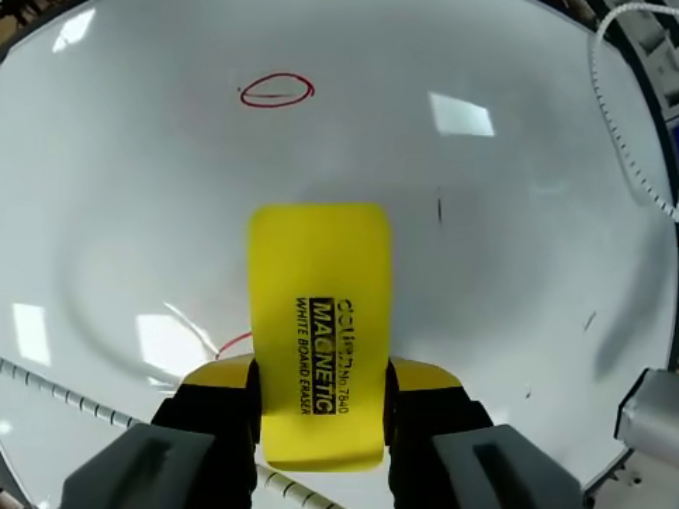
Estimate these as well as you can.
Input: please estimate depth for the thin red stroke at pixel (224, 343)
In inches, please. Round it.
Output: 5 in
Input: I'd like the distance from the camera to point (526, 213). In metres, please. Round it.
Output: 0.16 m
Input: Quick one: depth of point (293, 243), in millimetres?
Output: 93 mm
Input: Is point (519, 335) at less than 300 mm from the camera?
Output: Yes
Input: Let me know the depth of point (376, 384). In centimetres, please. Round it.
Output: 9 cm
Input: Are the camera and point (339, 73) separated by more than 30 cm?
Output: No
